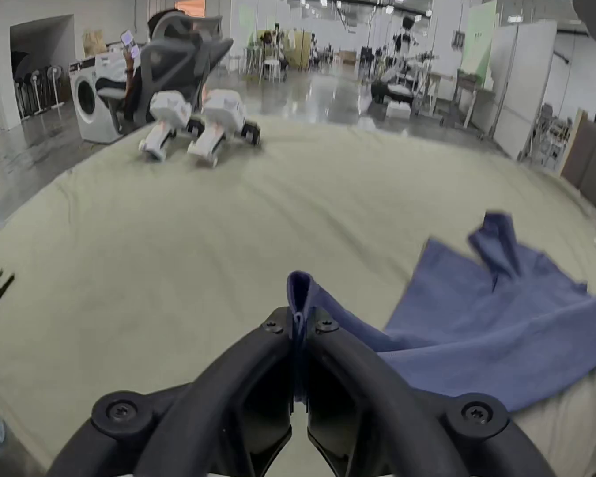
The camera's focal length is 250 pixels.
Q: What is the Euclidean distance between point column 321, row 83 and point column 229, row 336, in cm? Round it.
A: Straight line: 540 centimeters.
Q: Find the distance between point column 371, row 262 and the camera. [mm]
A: It's 385 millimeters away.
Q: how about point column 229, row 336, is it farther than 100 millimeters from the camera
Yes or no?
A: Yes.
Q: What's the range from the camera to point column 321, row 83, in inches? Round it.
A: The depth is 177 inches.
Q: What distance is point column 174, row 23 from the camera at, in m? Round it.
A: Estimated at 0.68 meters.
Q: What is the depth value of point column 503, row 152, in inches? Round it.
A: Its depth is about 89 inches.
